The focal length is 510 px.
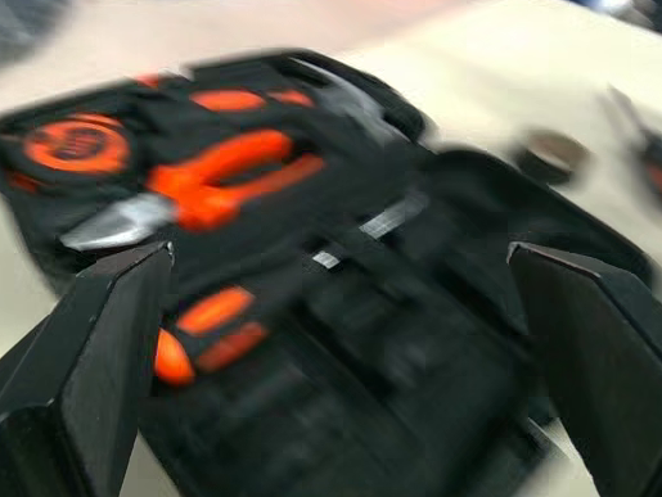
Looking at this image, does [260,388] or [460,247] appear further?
[460,247]

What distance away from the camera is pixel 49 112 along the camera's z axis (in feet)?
0.826

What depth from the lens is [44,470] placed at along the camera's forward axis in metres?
0.060

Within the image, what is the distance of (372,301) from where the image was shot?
21.7cm

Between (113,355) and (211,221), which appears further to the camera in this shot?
(211,221)

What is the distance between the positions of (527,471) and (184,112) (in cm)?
22.9

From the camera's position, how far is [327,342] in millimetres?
202

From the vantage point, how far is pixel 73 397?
60 millimetres

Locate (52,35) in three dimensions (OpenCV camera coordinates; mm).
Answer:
(-214, -165, 372)

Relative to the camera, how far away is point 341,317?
8.20 inches

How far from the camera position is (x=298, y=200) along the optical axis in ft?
0.787

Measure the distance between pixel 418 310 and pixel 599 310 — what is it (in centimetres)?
14.2

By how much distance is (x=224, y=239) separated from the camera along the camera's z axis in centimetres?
21.4

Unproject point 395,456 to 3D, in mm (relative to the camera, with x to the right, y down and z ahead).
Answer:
(21, 70, 173)

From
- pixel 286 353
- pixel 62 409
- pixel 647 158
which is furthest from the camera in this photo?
pixel 647 158

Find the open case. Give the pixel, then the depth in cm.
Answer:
(315, 311), 20.8 cm

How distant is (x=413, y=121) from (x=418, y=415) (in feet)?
0.635

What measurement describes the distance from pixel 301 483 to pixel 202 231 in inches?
4.31
